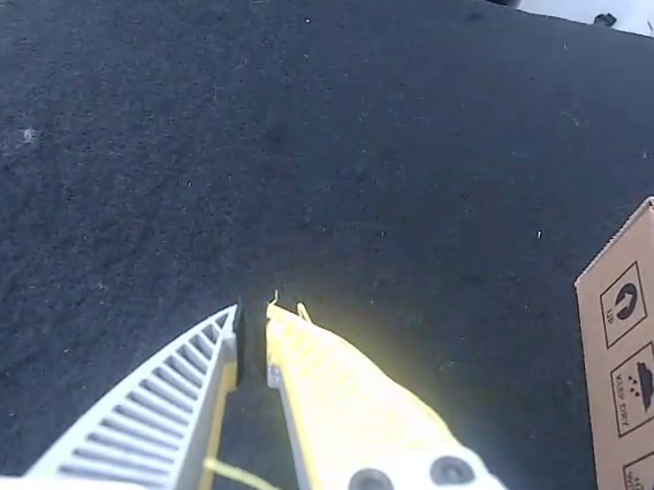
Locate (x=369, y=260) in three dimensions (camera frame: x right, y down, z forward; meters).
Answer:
(0.017, 0.006, 0.219)

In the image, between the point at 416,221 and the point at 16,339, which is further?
the point at 416,221

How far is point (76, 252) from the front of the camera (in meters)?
0.198

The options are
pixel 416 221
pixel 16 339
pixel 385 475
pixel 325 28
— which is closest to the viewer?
pixel 385 475

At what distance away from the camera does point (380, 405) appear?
96mm

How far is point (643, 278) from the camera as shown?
0.178m

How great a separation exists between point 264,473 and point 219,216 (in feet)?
0.338

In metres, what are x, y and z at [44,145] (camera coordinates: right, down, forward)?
(-0.126, -0.044, 0.227)

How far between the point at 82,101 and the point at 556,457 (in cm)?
24.9

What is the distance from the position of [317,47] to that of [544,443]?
0.758 feet

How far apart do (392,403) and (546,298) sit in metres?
0.148

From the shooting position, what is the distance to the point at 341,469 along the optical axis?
0.268 ft

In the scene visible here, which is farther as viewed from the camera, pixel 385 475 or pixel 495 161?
pixel 495 161

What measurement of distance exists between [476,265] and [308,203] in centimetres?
7.7

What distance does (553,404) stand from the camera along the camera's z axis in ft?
0.639

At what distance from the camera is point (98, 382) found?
172mm

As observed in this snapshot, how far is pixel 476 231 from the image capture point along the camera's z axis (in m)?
0.238

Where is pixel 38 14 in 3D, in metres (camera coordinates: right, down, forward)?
(-0.160, -0.128, 0.282)

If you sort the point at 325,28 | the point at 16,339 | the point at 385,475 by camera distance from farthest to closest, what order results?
1. the point at 325,28
2. the point at 16,339
3. the point at 385,475

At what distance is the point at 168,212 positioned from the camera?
217 mm

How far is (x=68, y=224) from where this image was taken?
0.674 feet

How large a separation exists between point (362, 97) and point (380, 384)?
209 mm

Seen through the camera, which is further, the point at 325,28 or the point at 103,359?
the point at 325,28
